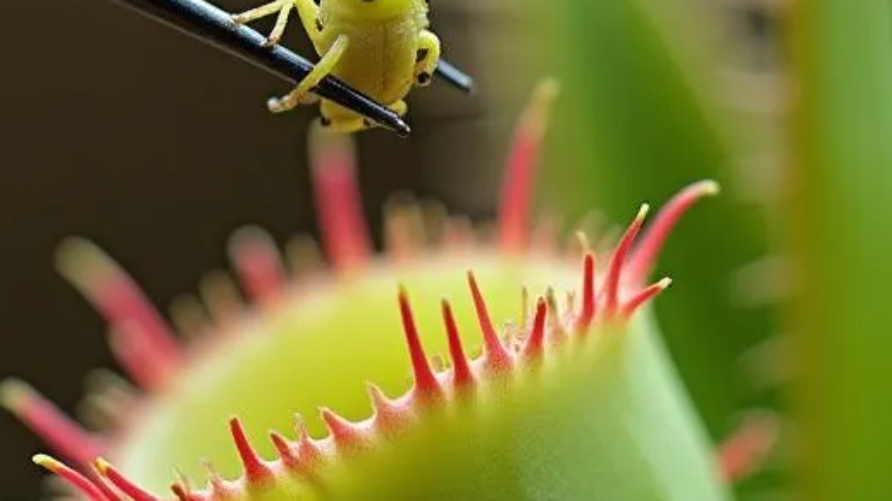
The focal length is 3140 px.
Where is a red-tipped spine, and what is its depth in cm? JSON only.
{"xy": [124, 314], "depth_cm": 19.2}
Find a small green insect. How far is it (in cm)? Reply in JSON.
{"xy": [359, 26], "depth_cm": 16.4}
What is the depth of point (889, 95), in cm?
20.4
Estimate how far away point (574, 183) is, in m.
0.219
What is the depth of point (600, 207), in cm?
21.7
